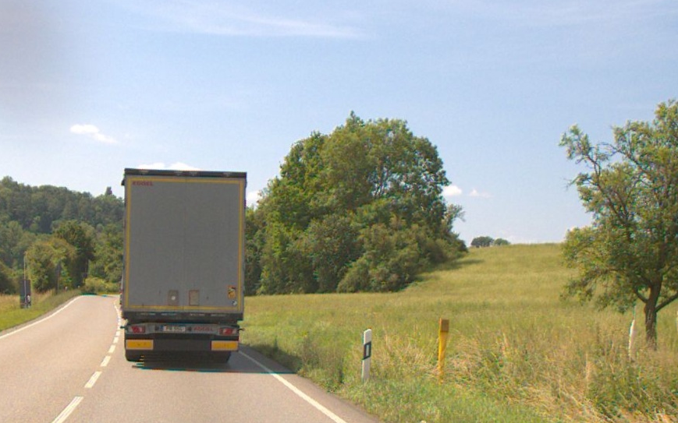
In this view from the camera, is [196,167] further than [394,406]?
Yes

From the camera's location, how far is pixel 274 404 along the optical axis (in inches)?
700

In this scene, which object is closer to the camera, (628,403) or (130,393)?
(628,403)

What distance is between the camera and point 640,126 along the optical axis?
3222 centimetres

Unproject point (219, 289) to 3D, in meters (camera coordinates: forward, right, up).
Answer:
(25.49, -2.43, -1.50)

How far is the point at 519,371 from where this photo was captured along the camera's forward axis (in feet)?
58.3

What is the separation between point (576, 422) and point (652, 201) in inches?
796

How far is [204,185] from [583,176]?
11522mm

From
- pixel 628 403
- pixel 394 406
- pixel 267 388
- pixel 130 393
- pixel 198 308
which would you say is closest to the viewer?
pixel 628 403

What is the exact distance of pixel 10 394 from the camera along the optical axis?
1830 centimetres

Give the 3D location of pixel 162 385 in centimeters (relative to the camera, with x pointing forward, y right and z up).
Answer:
(2105, -298, -280)

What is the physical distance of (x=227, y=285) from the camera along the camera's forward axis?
25.5 meters

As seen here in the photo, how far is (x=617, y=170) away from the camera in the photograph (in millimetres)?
32864

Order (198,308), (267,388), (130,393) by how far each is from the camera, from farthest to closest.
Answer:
1. (198,308)
2. (267,388)
3. (130,393)

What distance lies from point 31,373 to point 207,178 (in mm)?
5293

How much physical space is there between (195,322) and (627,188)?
11.2 m

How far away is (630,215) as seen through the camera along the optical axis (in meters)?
33.2

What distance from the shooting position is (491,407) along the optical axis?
15690mm

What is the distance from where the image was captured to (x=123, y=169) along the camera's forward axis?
25333 mm

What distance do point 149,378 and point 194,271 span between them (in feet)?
10.4

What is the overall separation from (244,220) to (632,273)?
35.9 feet

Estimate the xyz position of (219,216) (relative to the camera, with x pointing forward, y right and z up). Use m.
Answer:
(25.54, -2.42, -0.08)

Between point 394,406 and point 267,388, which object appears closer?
point 394,406
